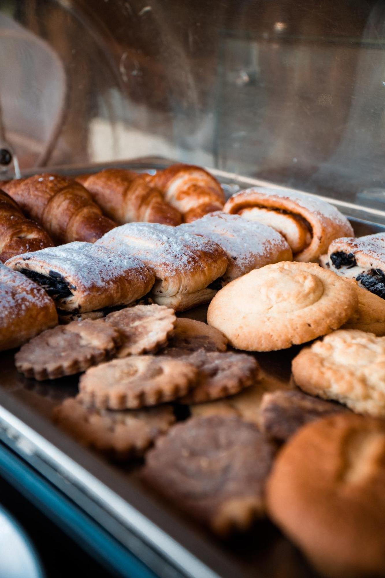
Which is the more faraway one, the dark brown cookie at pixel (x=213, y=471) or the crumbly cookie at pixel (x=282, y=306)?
the crumbly cookie
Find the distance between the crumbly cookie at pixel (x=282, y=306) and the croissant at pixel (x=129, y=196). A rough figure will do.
0.26 m
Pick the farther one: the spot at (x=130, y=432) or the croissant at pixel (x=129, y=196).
the croissant at pixel (x=129, y=196)
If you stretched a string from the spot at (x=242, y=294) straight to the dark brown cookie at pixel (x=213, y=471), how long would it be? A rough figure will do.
0.16 m
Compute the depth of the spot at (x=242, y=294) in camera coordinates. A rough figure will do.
0.45 m
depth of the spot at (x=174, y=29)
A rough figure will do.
0.75 m
